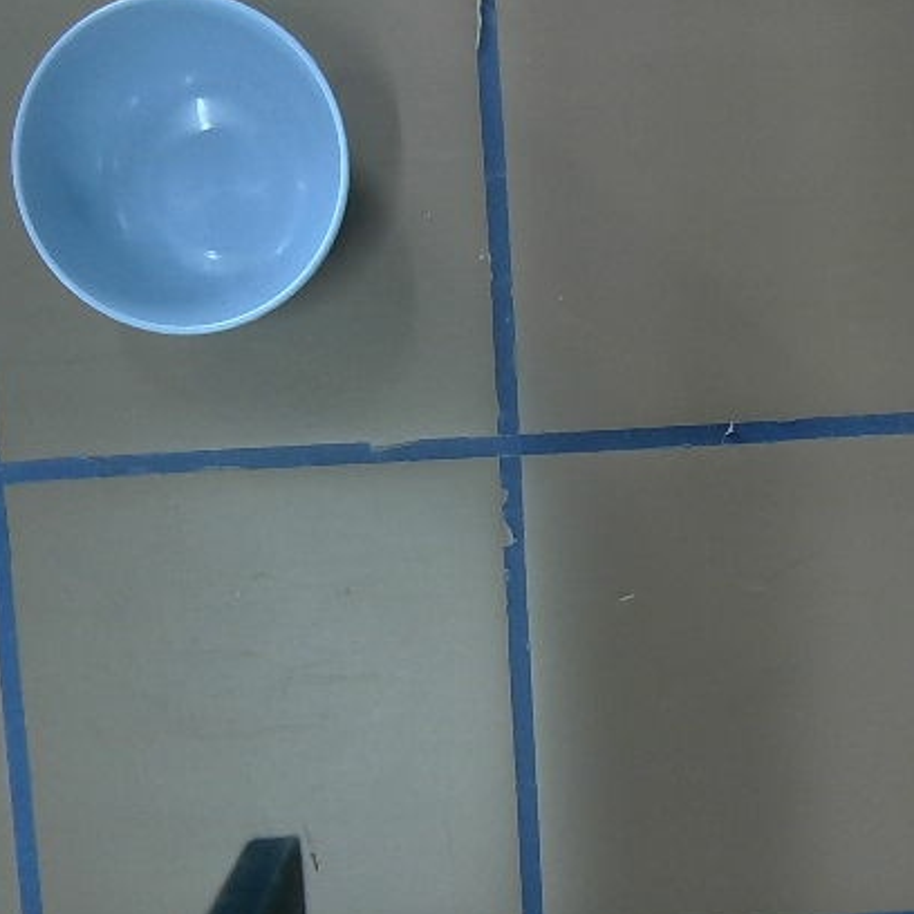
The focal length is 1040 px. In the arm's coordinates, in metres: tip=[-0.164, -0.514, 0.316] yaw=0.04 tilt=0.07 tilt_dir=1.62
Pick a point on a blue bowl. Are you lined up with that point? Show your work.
Blue bowl: pixel (180, 142)
Where the gripper would land: (566, 576)
Gap right in the image ≈ -0.167 m
Gap up in the image ≈ 0.197 m
Image right, in the arm's axes = (cos(yaw), sin(yaw)) = (cos(0.04), sin(0.04)) = (0.999, 0.040)
Image up, in the arm's axes = (-sin(yaw), cos(yaw)) = (-0.040, 0.999)
Move = gap right · image right + gap up · image up = -0.167 · (0.999, 0.040) + 0.197 · (-0.040, 0.999) = (-0.175, 0.190) m
Target = tip + move = (-0.164, -0.514) + (-0.175, 0.190) = (-0.339, -0.324) m
Distance to move = √((-0.175)² + 0.190²) = 0.258 m
Lined up (within 0.02 m)? 0.258 ≥ 0.02, so no
